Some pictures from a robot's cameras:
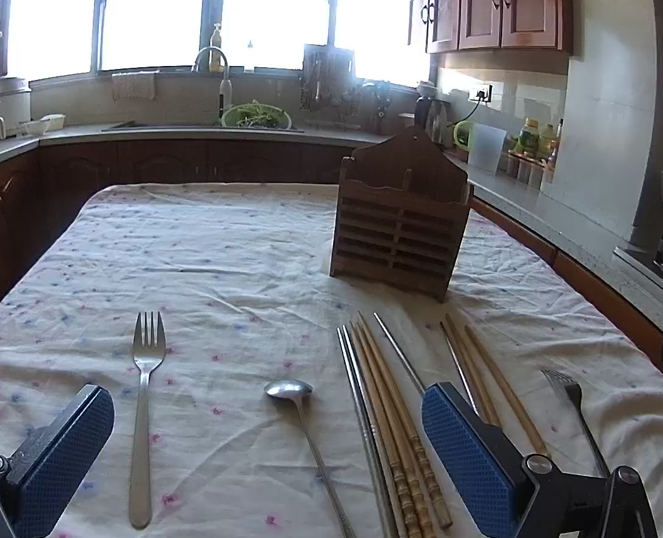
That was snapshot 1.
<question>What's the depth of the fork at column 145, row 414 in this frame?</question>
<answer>21 centimeters</answer>
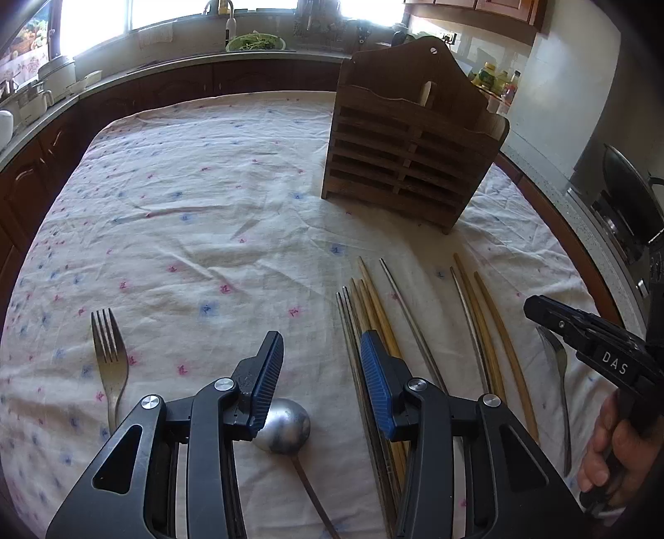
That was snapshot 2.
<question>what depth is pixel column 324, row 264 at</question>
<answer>20 centimeters</answer>
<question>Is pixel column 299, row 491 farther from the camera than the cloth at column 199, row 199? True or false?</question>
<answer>False</answer>
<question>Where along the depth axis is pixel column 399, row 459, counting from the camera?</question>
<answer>12 centimeters</answer>
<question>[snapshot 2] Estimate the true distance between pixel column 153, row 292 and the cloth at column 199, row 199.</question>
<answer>11 centimeters</answer>
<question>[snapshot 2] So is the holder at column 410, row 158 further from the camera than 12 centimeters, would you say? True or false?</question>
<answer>True</answer>
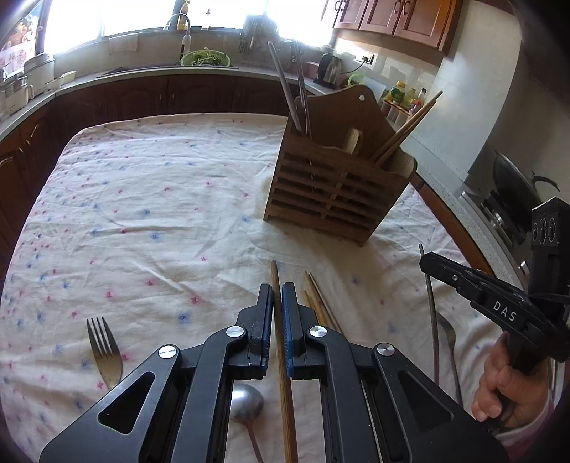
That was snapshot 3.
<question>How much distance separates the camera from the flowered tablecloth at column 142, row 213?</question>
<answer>23 centimeters</answer>
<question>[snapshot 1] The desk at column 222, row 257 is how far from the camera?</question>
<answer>45 centimeters</answer>
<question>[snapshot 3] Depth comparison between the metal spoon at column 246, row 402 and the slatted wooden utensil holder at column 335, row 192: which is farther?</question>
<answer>The slatted wooden utensil holder</answer>
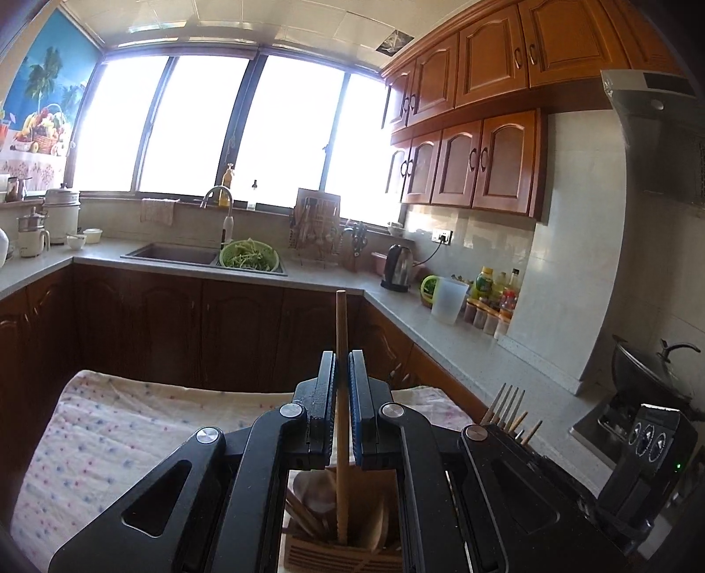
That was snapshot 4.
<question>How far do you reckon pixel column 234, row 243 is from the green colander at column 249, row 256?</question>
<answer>12 centimeters</answer>
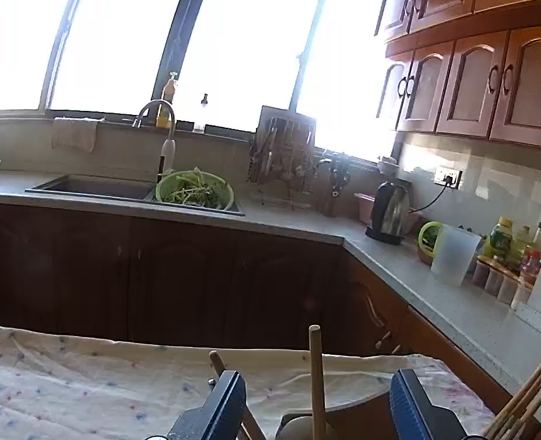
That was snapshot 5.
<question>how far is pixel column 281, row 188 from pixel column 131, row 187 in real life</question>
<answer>66 centimeters</answer>
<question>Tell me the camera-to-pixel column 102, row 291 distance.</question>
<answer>113 centimeters</answer>
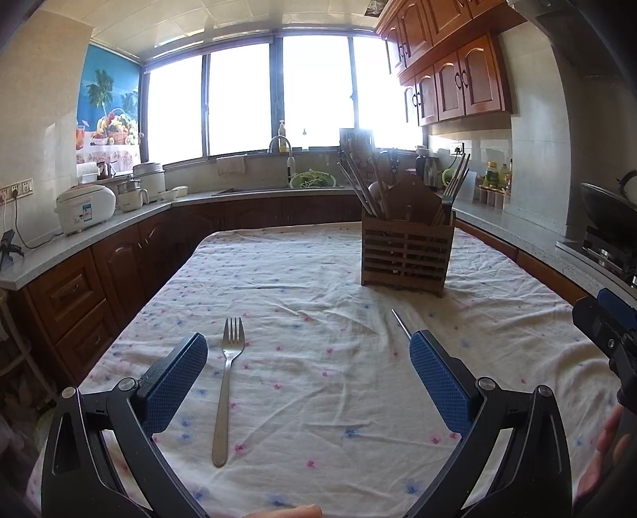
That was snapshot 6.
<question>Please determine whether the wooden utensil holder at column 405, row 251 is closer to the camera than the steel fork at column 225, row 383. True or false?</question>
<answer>False</answer>
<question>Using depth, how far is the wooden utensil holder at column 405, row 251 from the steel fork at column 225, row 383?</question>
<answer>31 centimeters</answer>
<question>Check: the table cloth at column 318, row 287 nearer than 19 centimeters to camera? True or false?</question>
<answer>False</answer>
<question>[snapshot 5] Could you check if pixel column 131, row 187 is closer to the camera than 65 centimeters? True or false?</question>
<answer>False</answer>
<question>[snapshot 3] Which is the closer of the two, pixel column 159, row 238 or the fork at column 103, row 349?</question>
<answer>The fork at column 103, row 349</answer>
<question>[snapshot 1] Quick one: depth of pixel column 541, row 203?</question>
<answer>87 centimeters</answer>
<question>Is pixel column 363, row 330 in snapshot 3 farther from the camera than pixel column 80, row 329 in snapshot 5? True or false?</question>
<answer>False</answer>
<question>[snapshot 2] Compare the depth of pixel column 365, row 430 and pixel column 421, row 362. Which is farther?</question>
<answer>Pixel column 421, row 362</answer>
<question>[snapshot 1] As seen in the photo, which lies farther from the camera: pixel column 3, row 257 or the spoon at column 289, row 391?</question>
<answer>Pixel column 3, row 257</answer>
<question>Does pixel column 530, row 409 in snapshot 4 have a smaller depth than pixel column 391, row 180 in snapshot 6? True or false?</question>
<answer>True</answer>
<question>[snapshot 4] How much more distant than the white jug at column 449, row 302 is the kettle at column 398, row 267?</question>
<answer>35 centimeters</answer>
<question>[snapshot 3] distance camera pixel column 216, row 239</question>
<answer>24 centimeters</answer>
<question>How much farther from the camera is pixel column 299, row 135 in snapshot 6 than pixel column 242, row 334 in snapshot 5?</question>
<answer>57 centimeters</answer>
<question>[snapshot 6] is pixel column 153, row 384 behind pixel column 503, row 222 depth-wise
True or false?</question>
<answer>False</answer>
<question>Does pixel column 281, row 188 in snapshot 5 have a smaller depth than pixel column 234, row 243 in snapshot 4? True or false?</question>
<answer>False</answer>
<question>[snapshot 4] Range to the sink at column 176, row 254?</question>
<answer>131 centimeters</answer>
